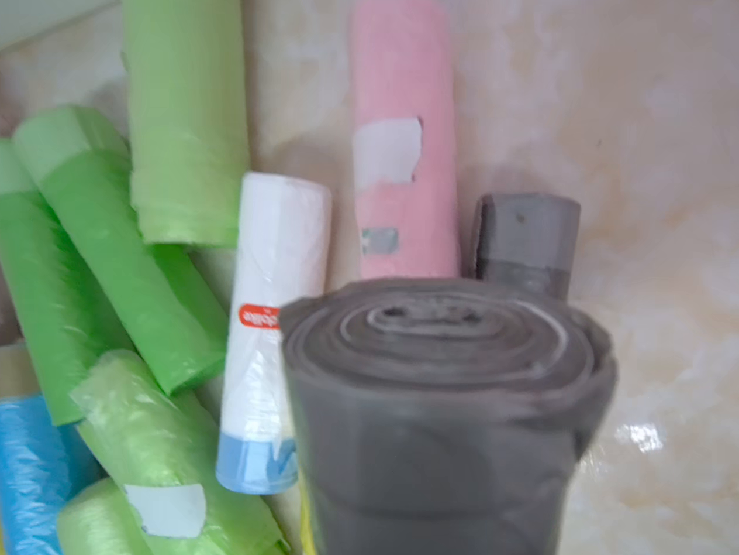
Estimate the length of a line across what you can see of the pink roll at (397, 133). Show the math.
Physical size ≈ 4.3 cm
Opposite edges: (353, 135), (455, 131)
Apparent size = √((455 - 353)² + (135 - 131)²) = 102 px
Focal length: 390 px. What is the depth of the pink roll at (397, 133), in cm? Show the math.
Depth = focal length × physical size / apparent size = 390 × 4.3 / 102 = 16.4 cm
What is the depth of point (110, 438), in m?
0.195
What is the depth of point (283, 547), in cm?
22.8
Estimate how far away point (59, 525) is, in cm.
21.1
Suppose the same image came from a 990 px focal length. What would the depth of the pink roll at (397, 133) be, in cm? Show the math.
Depth = focal length × physical size / apparent size = 990 × 4.3 / 102 = 41.7 cm
